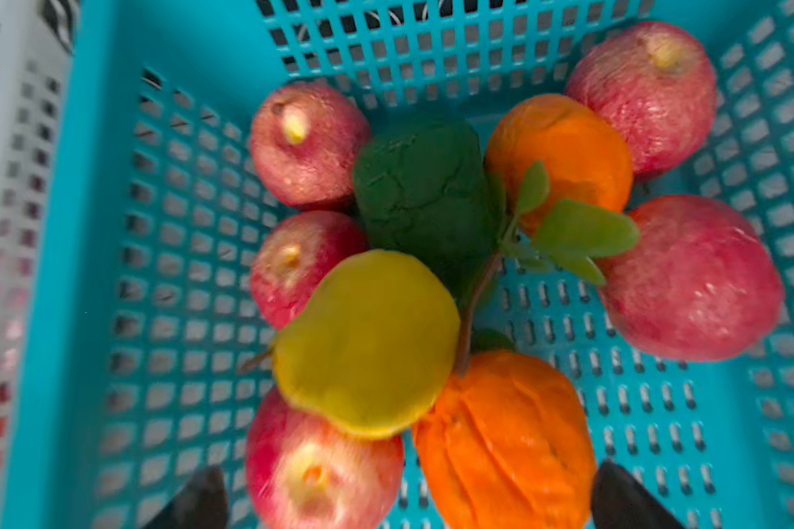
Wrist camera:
Operator: How far am I from the pink fruit seen at column 692, row 295, measured at the fingertips?
Robot: That's about 11.4 centimetres.
Operator: Is the yellow fruit seen at column 365, row 349 sitting left or right of the fingertips?
Robot: Easy: left.
Operator: Compute the depth of the yellow fruit seen at column 365, row 349 in camera coordinates.
Robot: Around 12.8 centimetres.
